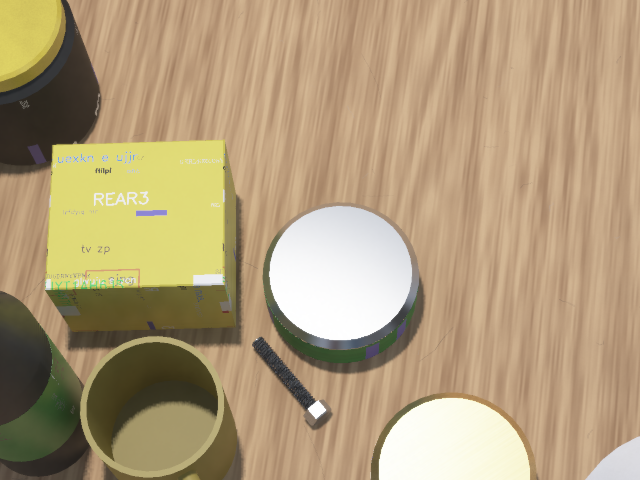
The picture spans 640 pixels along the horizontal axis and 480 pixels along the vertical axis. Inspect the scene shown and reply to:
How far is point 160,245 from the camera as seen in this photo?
68.3 centimetres

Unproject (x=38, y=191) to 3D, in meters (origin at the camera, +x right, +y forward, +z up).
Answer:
(-0.165, 0.776, 0.028)

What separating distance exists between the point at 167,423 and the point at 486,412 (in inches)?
6.79

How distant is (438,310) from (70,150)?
221 mm

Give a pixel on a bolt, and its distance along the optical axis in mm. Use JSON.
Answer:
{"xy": [293, 384], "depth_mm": 720}

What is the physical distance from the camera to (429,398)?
69.2 cm

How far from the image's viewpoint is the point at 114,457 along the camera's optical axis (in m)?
0.714

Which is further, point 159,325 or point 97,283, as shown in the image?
point 159,325

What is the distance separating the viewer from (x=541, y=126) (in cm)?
78.4

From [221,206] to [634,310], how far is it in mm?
240

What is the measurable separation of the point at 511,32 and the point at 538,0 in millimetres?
28

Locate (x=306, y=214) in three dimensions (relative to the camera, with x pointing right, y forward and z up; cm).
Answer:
(-0.7, 72.9, 1.4)

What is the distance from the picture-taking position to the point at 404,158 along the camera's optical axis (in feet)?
2.554

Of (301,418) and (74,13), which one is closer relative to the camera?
(301,418)

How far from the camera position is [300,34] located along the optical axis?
2.658 feet

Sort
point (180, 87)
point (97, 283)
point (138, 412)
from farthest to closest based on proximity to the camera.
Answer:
point (180, 87)
point (138, 412)
point (97, 283)

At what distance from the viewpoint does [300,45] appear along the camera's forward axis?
80.7 cm

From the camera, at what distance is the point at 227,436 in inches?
26.58
